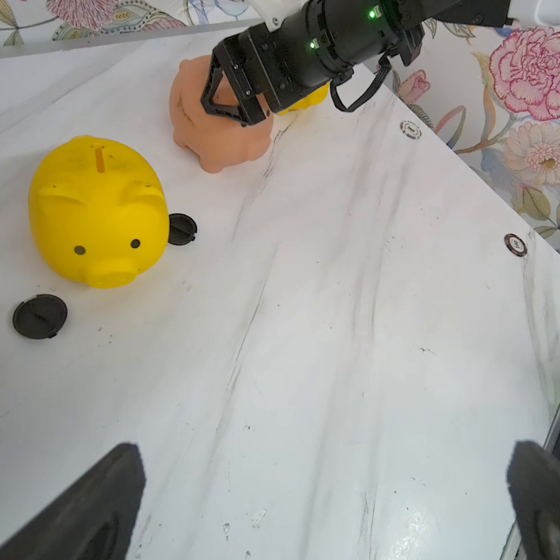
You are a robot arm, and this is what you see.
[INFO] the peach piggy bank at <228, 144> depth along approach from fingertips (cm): 35.3
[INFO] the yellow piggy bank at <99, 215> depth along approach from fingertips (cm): 19.4
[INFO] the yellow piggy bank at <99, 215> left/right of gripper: left
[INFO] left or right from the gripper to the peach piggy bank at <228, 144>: left
